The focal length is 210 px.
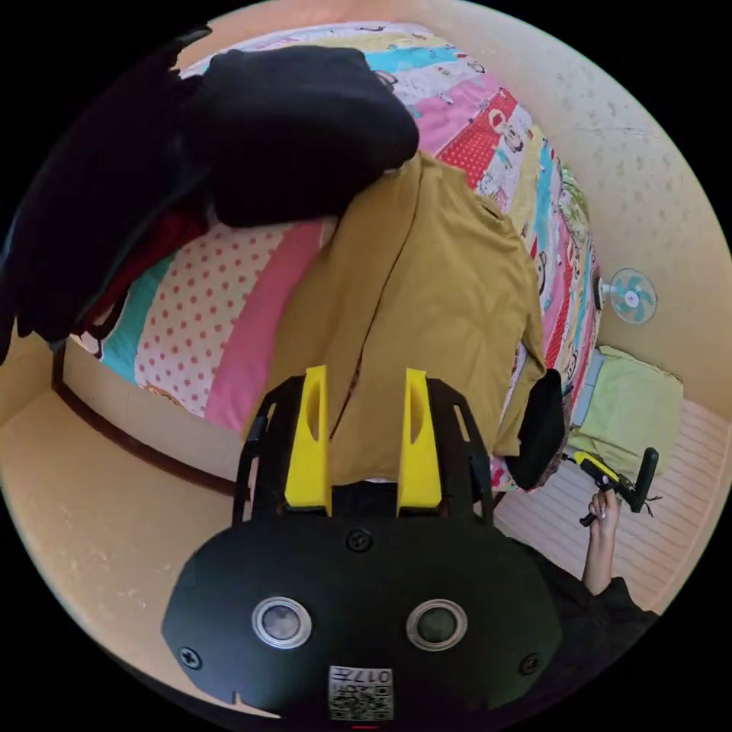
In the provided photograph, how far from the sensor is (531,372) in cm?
50.2

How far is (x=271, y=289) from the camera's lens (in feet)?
0.746

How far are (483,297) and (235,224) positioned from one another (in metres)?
0.397

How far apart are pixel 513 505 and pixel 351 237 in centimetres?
267.8

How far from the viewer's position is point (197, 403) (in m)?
0.217

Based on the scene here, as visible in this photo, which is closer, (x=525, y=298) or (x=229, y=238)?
(x=229, y=238)

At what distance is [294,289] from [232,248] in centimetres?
9.3

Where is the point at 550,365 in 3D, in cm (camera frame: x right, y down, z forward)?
(64.3, -3.0, 61.0)

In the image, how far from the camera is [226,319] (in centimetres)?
21.1

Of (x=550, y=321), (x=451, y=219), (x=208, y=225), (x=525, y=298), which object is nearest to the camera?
(x=208, y=225)

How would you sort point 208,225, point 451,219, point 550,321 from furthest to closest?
point 550,321 > point 451,219 > point 208,225

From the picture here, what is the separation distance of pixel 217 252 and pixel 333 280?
0.146 m

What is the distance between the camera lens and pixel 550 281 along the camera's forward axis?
52.5 cm

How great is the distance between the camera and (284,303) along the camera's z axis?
0.238m

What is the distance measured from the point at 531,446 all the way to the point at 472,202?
664 millimetres

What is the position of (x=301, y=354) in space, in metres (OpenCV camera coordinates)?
(-0.080, -0.023, 0.242)

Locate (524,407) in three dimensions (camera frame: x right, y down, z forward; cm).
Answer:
(44.5, 9.7, 52.5)

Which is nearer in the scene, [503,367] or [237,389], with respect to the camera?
[237,389]

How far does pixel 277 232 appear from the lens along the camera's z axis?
21.4 centimetres

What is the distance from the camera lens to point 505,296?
382 millimetres

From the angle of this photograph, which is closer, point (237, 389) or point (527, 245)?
point (237, 389)

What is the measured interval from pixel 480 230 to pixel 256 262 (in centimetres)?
37.7

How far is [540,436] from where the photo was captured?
1.762 ft
